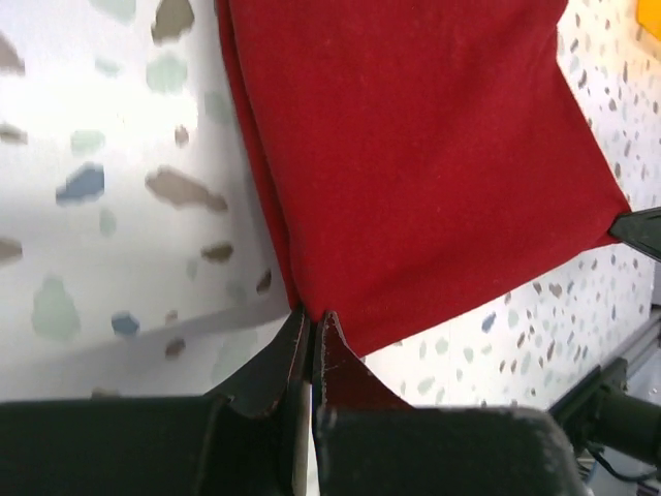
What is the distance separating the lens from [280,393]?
75mm

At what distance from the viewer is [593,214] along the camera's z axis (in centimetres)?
25.5

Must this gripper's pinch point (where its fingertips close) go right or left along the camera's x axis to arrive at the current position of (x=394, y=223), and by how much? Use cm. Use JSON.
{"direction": "right", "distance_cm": 3.5}

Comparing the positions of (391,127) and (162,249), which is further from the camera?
(391,127)

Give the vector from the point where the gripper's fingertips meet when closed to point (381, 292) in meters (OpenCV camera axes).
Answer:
(0.028, -0.006, 0.030)

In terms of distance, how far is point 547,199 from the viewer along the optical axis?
0.246 m

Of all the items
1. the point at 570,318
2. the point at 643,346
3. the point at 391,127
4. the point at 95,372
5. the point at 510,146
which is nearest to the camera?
the point at 95,372

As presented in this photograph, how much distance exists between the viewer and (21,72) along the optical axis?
114 millimetres

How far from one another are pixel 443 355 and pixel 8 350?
0.750ft

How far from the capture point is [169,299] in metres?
0.149

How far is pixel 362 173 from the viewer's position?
179 mm

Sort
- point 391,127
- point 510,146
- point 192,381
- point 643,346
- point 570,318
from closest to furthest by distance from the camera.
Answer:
point 192,381
point 391,127
point 510,146
point 570,318
point 643,346

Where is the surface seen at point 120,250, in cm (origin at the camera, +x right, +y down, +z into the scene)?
(-7.4, 0.0, 13.7)

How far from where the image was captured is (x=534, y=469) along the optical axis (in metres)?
0.030

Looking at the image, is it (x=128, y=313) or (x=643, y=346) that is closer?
(x=128, y=313)

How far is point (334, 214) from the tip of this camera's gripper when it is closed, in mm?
44

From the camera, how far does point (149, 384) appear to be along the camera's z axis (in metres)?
0.148

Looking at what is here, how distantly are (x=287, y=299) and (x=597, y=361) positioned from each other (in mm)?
464

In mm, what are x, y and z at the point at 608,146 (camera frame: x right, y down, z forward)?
(279, -108, 409)

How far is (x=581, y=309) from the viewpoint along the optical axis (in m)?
0.422

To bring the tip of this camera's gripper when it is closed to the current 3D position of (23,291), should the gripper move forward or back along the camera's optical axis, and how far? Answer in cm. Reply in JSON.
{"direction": "back", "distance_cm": 2.7}

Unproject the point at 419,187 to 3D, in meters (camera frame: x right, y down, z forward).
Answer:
(0.041, -0.031, 0.198)

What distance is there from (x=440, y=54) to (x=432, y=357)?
17.9 centimetres

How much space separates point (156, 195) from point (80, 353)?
5.9 cm

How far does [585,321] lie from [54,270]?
0.475 meters

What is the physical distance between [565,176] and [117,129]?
248 millimetres
